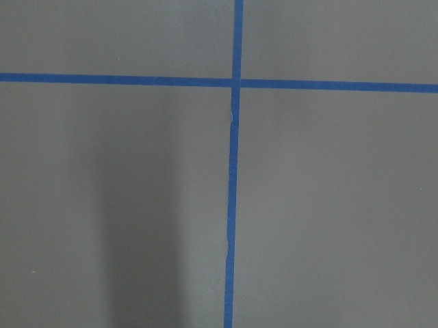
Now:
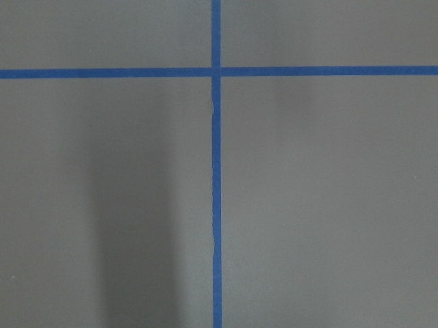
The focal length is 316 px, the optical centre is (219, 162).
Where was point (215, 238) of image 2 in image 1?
[228, 241]
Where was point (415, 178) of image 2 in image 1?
[421, 189]
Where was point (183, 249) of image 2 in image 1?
[198, 250]
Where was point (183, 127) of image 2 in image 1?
[202, 134]
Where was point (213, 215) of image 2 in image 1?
[227, 218]
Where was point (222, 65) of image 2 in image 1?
[242, 77]
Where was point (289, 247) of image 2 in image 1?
[299, 252]
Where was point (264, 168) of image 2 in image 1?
[278, 175]
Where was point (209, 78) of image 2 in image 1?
[229, 88]
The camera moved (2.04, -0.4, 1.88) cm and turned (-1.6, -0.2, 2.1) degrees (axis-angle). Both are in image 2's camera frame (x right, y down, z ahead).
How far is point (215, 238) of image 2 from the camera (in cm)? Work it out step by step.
In image 1: (228, 241)
Lens distortion: small
Without the rotation = (228, 241) rotated by (1.6, 0.2, -2.1) degrees = (232, 231)
Parallax in x = 232 - 215 = 17 px
Pixels from centre = 232 - 219 = 13 px
Depth = (focal length * move right - pixels from centre * move ahead) / parallax = (316 * 2.04 - 13 * 1.88) / 17 = (644.64 - 24.44) / 17 = 620.2 / 17 = 36.5 cm
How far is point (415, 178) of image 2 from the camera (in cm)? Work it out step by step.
In image 1: (421, 189)
Lens distortion: small
Without the rotation = (421, 189) rotated by (1.6, 0.2, -2.1) degrees = (423, 173)
Parallax in x = 423 - 415 = 8 px, too small to triangulate
Depth by eye: about 35.5 cm
